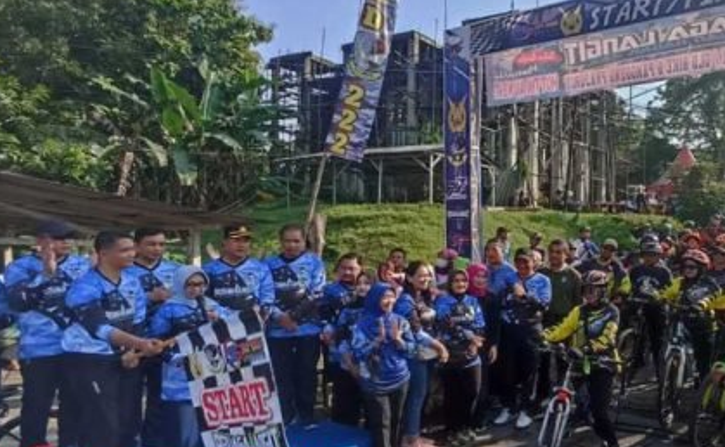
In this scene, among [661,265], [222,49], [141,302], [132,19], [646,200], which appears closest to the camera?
[141,302]

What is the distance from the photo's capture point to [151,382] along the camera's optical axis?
490 cm

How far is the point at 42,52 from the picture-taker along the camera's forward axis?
1398 centimetres

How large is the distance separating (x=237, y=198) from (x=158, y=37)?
201 inches

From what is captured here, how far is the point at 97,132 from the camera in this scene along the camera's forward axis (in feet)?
51.7

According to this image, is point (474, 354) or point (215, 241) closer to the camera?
point (474, 354)

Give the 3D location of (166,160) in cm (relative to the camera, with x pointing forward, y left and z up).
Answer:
(1581, 475, 154)

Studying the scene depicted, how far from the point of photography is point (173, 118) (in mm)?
16385

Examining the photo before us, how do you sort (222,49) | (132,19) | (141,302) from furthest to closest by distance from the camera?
(222,49) > (132,19) > (141,302)

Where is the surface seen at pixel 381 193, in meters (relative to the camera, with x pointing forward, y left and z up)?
(22.38, -0.71, 1.08)

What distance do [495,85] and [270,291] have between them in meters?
5.62

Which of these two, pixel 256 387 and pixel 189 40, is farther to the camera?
pixel 189 40

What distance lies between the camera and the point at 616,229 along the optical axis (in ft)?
64.3

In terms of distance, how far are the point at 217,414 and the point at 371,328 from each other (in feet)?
4.27

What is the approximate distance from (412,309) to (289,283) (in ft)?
3.73

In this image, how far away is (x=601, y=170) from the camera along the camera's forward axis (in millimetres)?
28051

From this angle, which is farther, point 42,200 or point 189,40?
point 189,40

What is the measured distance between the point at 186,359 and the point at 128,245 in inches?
34.5

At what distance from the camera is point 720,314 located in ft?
18.9

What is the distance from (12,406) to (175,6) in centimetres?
1396

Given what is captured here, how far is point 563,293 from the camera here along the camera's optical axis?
268 inches

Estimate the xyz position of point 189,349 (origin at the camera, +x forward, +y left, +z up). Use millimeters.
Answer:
(4438, 1186, -869)

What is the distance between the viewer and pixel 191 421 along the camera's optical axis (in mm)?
4568
